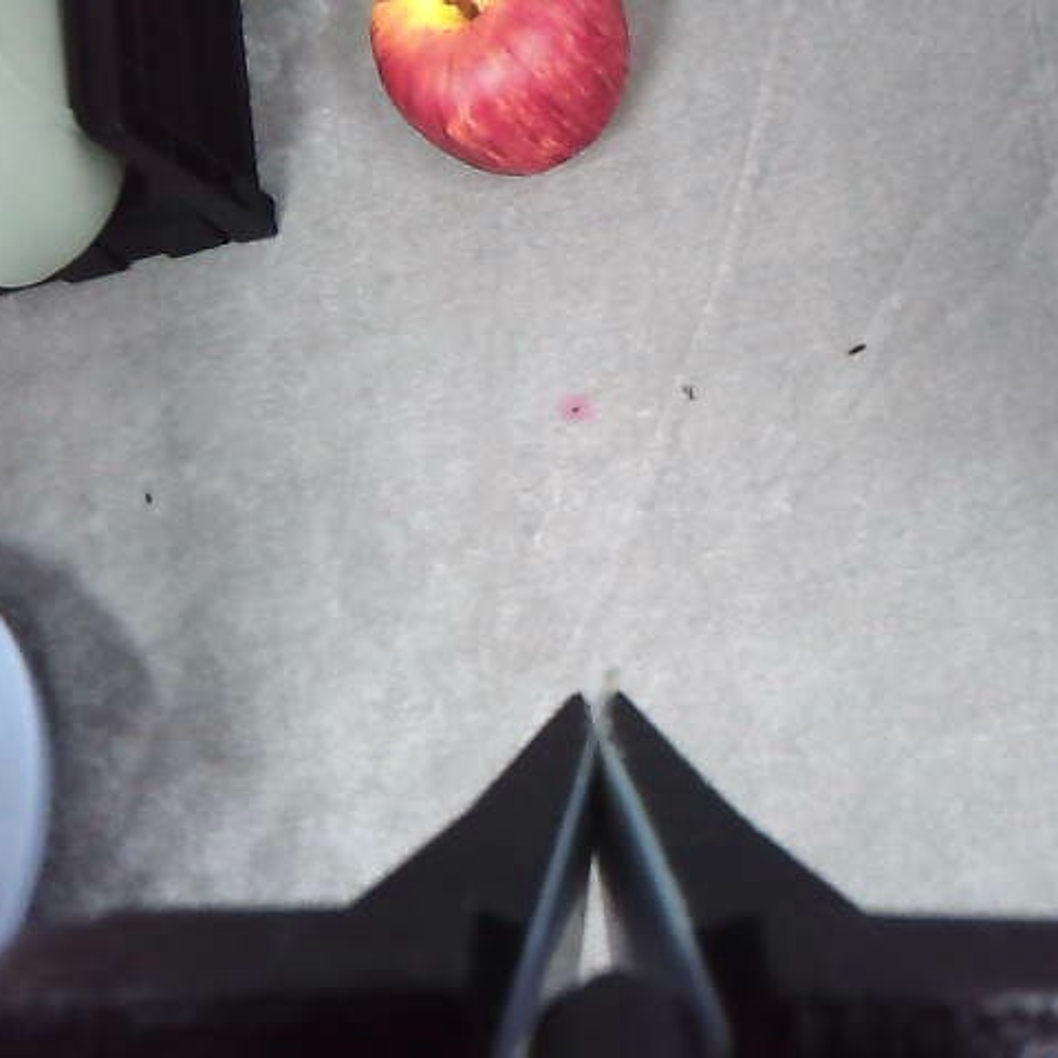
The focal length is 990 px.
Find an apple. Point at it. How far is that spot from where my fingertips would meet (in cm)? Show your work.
Where the fingertips would meet: pixel (600, 717), depth: about 13.4 cm
Apple: pixel (512, 82), depth: about 27.2 cm
Forward = object depth - fingertip depth = 27.2 - 13.4 = 13.8 cm
Right of the fingertips: about -2.4 cm
Down from the fingertips: about -14.7 cm
Distance = sqrt(forward^2 + right^2 + down^2) = sqrt(13.8^2 + (-2.4)^2 + (-14.7)^2) = 20.3 cm
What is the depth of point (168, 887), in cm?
33.9
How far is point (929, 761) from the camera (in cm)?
28.7
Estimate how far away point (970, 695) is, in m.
0.285
